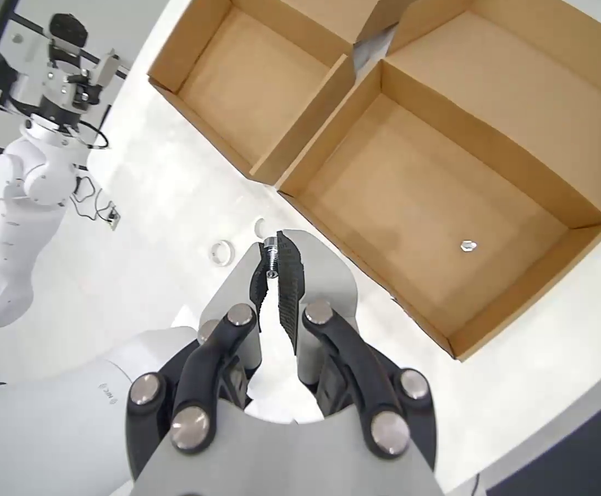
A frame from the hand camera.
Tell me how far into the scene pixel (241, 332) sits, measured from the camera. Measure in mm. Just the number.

81

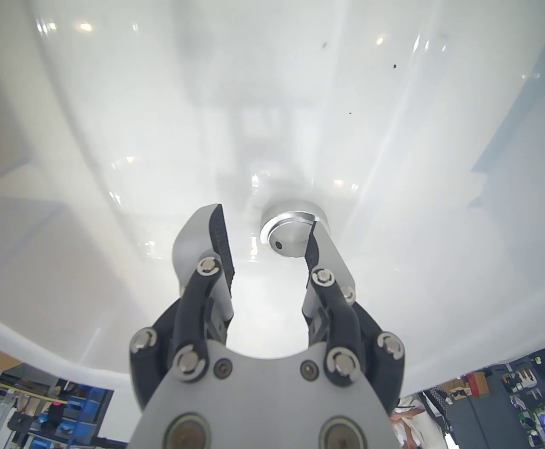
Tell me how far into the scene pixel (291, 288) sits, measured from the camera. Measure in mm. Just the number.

211

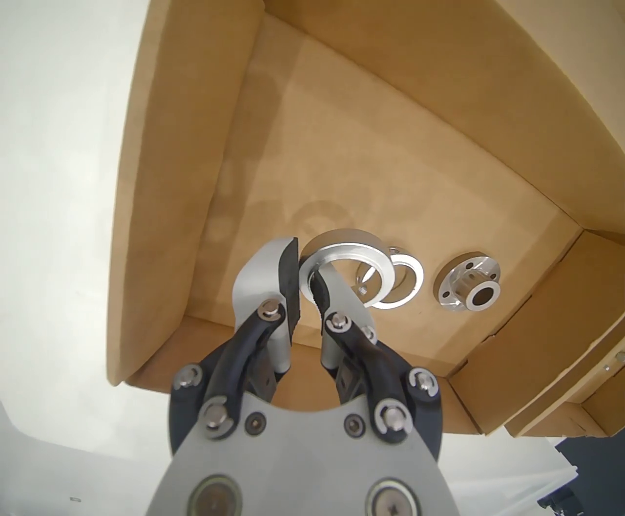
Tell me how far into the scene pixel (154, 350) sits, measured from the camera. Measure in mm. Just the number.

147

